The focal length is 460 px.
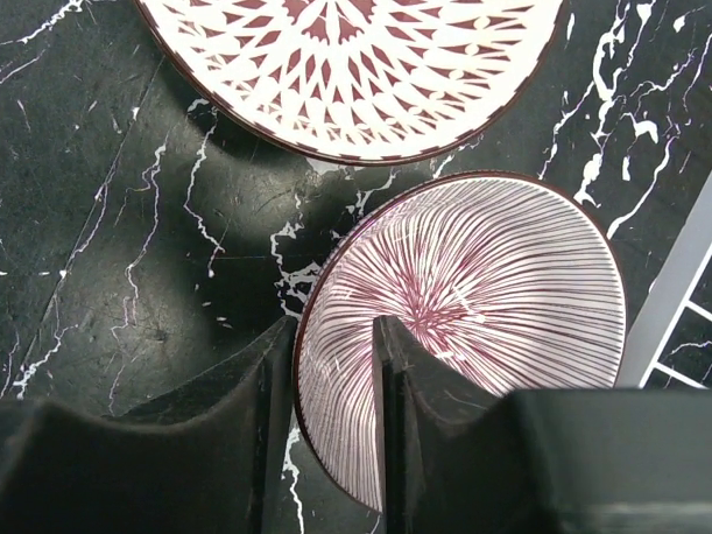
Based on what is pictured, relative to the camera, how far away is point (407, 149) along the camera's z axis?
117 mm

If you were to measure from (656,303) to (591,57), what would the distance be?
10.8cm

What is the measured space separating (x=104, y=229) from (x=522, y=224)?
0.462 feet

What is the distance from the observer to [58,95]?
144 mm

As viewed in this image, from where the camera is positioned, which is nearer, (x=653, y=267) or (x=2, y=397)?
(x=2, y=397)

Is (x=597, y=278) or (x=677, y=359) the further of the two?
(x=677, y=359)

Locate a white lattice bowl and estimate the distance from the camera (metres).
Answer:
[349, 58], 0.151 metres

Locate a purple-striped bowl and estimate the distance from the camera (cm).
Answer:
(488, 292), 17.5 cm

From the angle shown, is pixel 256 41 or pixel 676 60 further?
pixel 676 60

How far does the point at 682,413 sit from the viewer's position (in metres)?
0.033

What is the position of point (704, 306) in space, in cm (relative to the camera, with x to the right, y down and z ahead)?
(18.7, 2.1, 24.1)

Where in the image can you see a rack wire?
(686, 268)

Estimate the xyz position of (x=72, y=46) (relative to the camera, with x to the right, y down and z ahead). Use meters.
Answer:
(-0.088, -0.069, 0.143)

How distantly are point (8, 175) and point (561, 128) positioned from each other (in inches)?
8.15

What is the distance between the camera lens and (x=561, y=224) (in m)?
0.150

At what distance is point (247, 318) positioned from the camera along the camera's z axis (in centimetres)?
17.3

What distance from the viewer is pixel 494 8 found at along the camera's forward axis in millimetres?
134

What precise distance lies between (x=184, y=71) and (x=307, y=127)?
0.034m

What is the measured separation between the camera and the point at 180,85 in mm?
153

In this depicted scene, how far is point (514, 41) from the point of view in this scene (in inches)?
5.03
